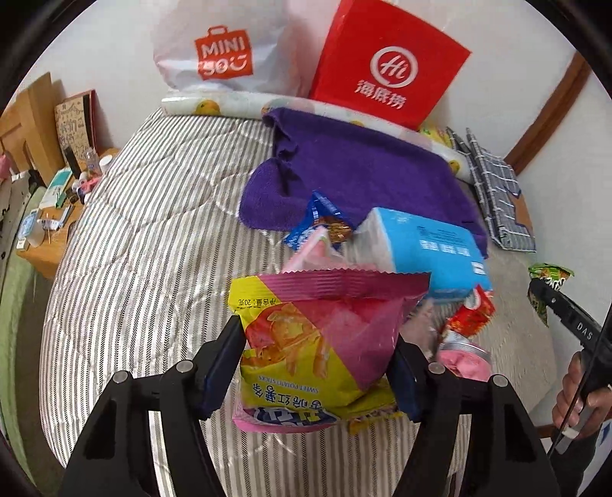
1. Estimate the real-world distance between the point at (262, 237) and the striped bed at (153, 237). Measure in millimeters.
about 115 mm
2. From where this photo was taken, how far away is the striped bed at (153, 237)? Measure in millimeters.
about 198 mm
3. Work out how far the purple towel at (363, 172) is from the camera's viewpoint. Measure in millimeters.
about 330 mm
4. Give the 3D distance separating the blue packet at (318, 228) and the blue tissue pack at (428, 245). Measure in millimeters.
about 109 mm
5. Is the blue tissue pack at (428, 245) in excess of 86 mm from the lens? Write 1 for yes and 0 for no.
1
